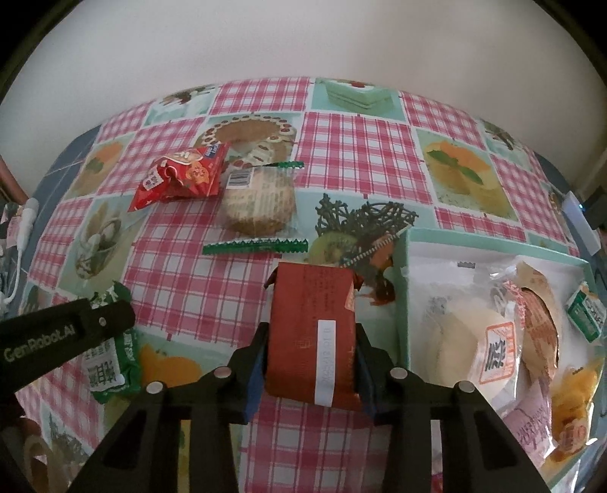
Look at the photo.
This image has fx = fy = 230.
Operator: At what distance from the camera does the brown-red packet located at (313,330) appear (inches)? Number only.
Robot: 4.0
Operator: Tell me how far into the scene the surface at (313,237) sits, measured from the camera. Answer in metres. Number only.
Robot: 0.156
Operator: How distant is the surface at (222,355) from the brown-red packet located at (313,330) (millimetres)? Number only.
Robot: 60
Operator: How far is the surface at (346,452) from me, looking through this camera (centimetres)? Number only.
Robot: 9.8
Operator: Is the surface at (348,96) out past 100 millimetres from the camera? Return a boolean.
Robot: true
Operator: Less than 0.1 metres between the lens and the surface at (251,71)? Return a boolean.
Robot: false
